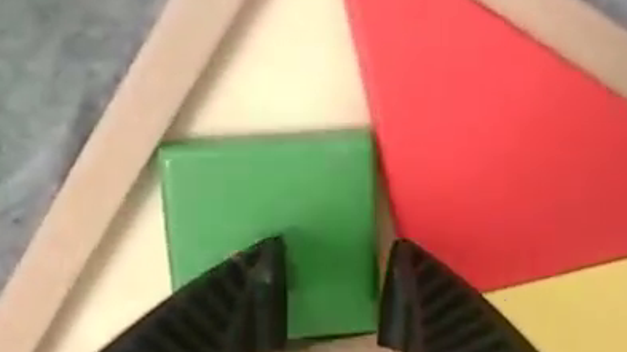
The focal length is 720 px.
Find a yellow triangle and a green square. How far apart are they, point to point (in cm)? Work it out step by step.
Yellow triangle: pixel (613, 316), depth ~ 13.0 cm
Green square: pixel (270, 204), depth ~ 12.2 cm
Difference in the image plane ~ 6.4 cm
Depth difference = 13.0 - 12.2 = 0.8 cm
Total distance = sqrt(difference in the image plane**2 + depth difference**2) = sqrt(6.4**2 + 0.8**2) = 6.4 cm
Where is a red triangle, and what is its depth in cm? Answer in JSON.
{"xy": [501, 118], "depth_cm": 12.2}
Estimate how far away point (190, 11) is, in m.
0.117
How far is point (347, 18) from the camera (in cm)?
12.3
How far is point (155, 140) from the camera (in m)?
0.121
